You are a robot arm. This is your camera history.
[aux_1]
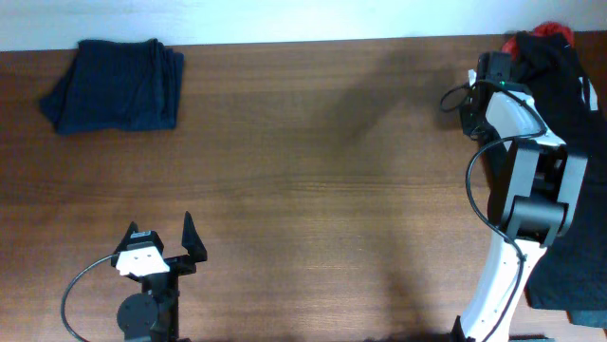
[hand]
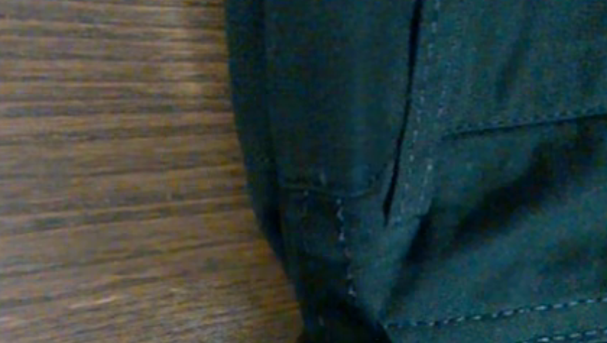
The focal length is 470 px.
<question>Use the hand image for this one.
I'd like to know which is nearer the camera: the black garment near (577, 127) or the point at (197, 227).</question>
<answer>The point at (197, 227).</answer>
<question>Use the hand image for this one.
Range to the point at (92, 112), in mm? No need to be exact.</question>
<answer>82 millimetres.</answer>
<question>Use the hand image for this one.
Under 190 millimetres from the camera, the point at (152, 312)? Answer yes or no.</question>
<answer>Yes.</answer>
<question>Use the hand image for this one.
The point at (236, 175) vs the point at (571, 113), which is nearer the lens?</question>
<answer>The point at (236, 175).</answer>
